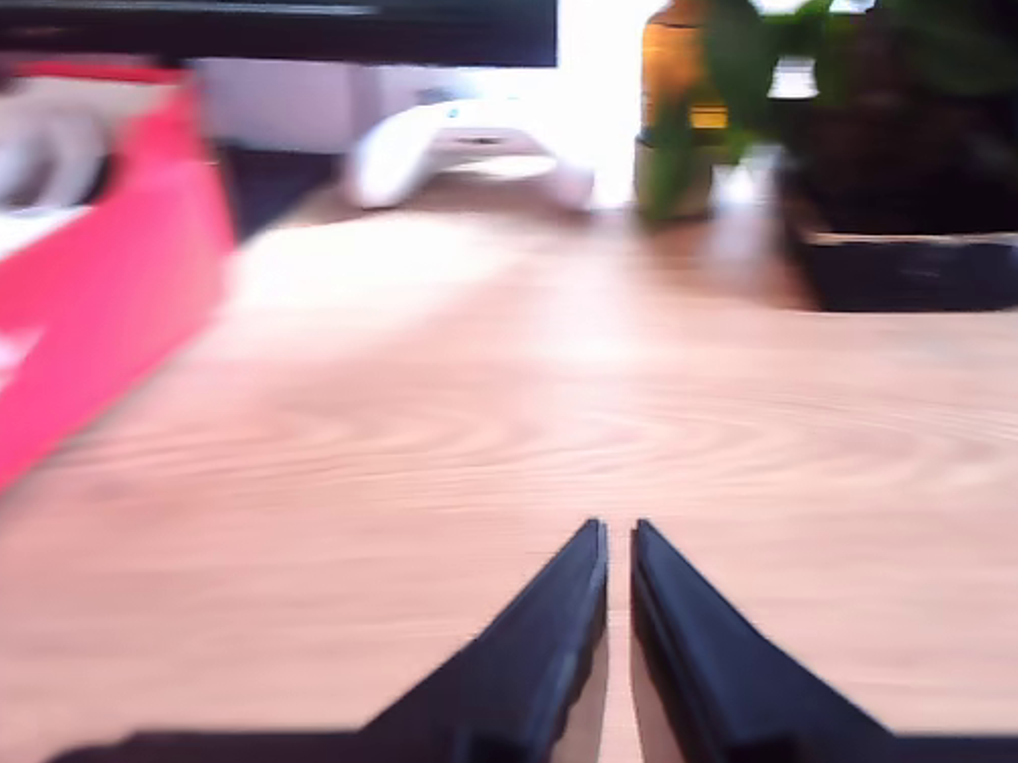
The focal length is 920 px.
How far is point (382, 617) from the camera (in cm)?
29.1
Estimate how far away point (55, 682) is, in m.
0.271
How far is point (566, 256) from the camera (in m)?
0.514
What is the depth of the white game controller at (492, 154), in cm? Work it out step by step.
Real size ~ 14.5 cm
Edge pixels: (352, 153), (585, 155)
Size in the image = sqrt((585 - 352)**2 + (155 - 153)**2) = 233 px
Distance from the camera = focal length * real size / size in the image = 920 * 14.5 / 233 = 57.3 cm
